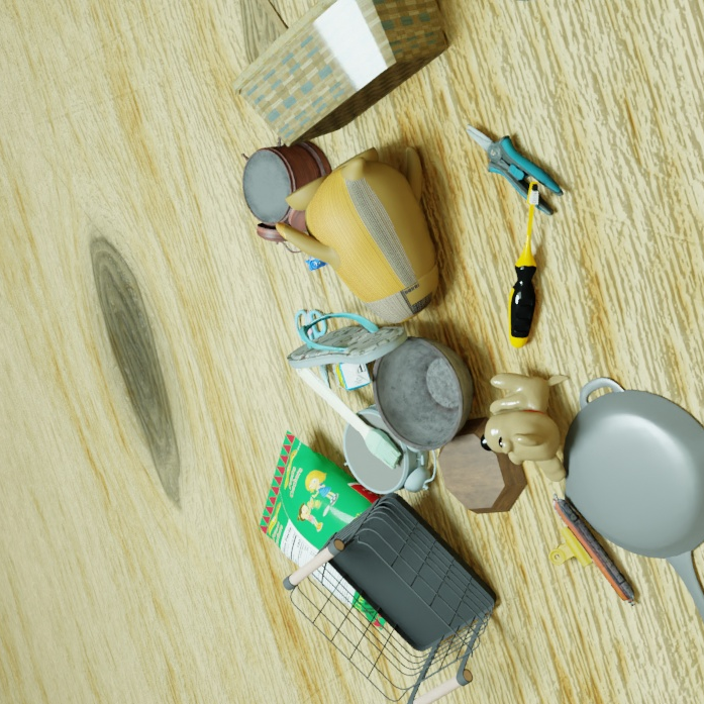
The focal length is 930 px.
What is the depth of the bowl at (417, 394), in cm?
116.6
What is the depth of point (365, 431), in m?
1.252
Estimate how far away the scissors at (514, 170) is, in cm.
103.8
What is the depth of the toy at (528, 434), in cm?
106.5
